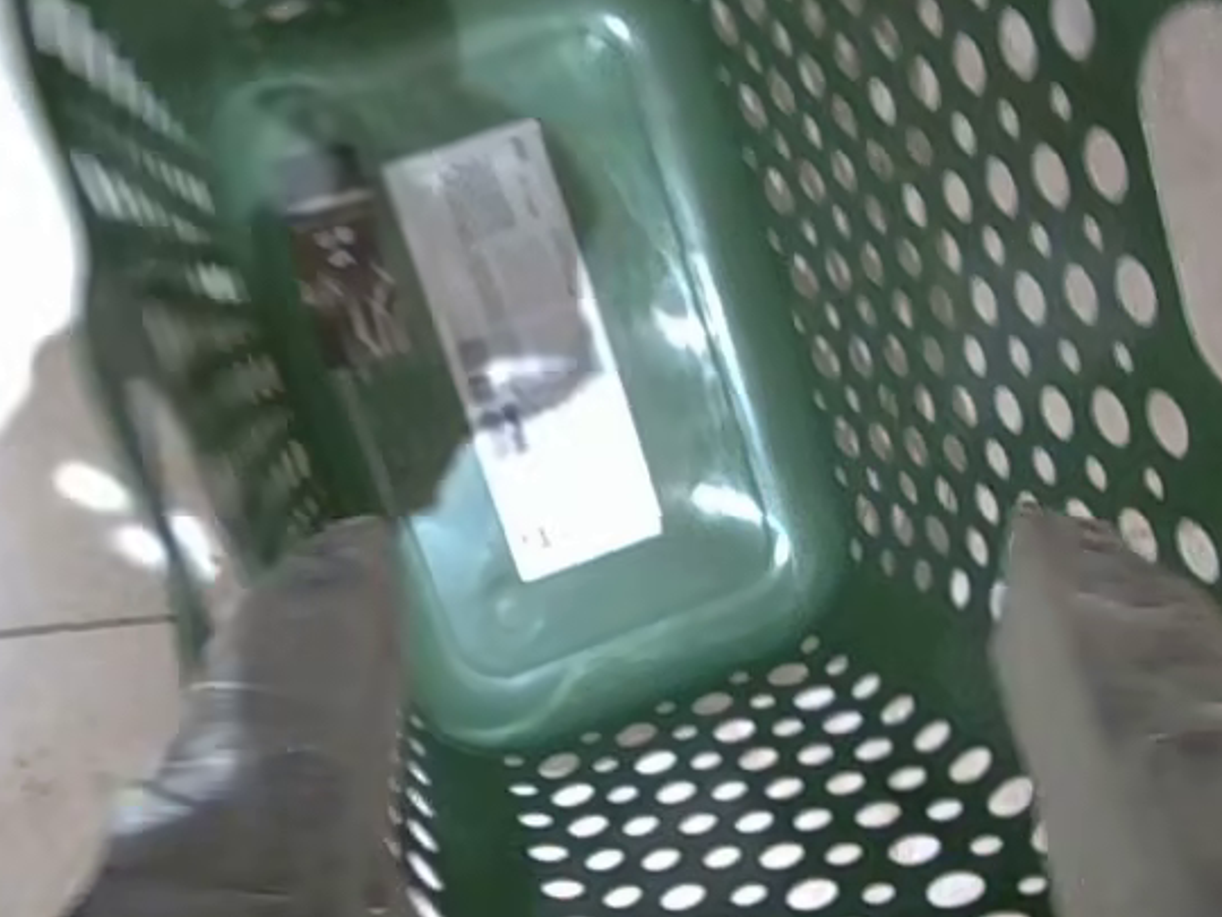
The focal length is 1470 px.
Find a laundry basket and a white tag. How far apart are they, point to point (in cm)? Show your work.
Laundry basket: pixel (804, 3), depth ≈ 55.0 cm
White tag: pixel (471, 191), depth ≈ 67.8 cm
Offset in the image plane ≈ 13.9 cm
Depth offset = 67.8 - 55.0 = 12.8 cm
Distance = √(offset in the image plane² + depth offset²) = √(13.9² + 12.8²) = 18.9 cm
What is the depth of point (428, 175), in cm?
67.3
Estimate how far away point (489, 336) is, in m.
0.69
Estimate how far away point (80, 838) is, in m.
0.68
